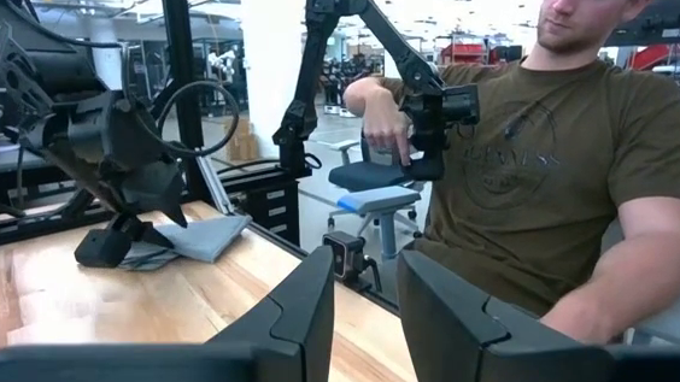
From the camera, how far is pixel column 544, row 271 (inches)? Number only. 25.3
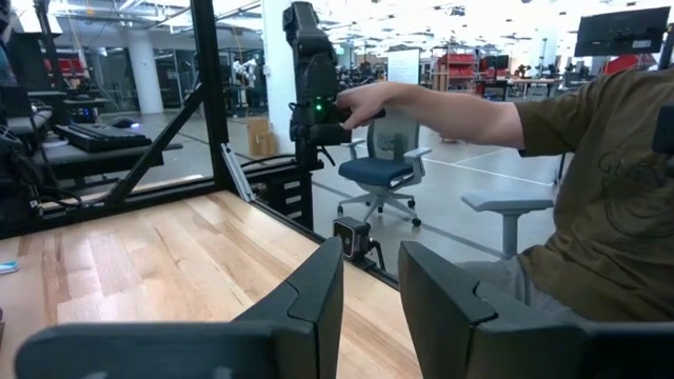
From the camera, how far is pixel column 197, row 256 (inches)? Number only. 19.9
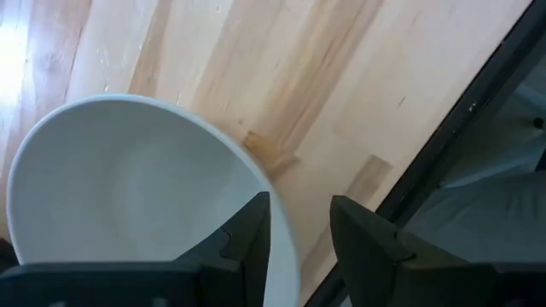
From the camera, how far is pixel column 171, row 211 (inches)? Number only. 8.5
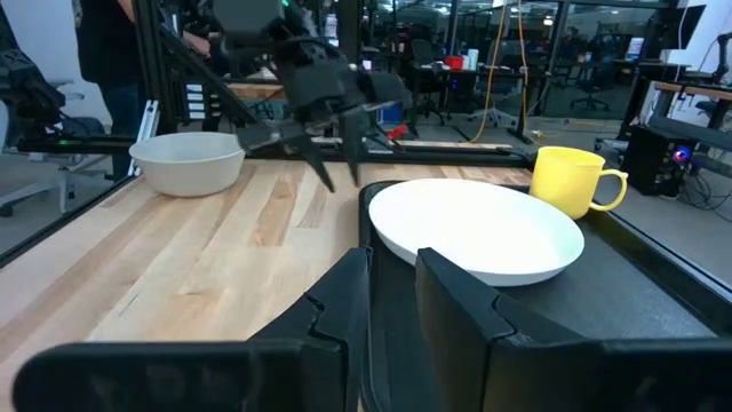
From the camera, how far is pixel column 450, row 383 (inches)? Number only. 3.0
